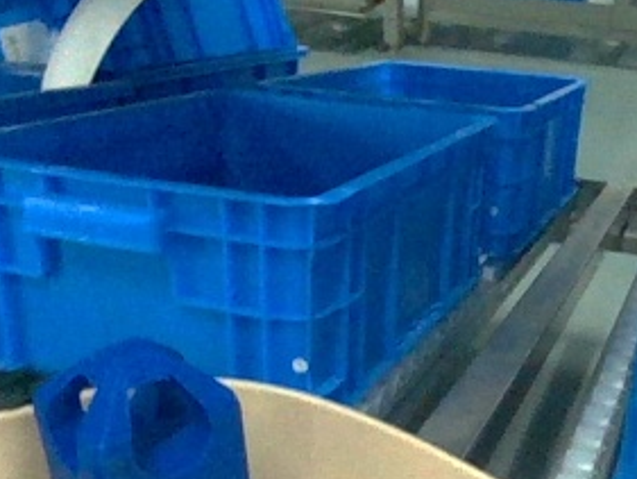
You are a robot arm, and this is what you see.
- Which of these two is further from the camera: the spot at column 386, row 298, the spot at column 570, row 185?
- the spot at column 570, row 185
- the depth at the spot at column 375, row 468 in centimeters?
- 29.9 centimeters
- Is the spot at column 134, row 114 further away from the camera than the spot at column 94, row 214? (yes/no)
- yes
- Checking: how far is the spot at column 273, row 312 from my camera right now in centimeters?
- 59.4 centimeters
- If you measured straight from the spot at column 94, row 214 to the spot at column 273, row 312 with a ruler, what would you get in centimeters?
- 13.1 centimeters
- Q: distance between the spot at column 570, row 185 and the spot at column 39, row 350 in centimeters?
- 78.9 centimeters
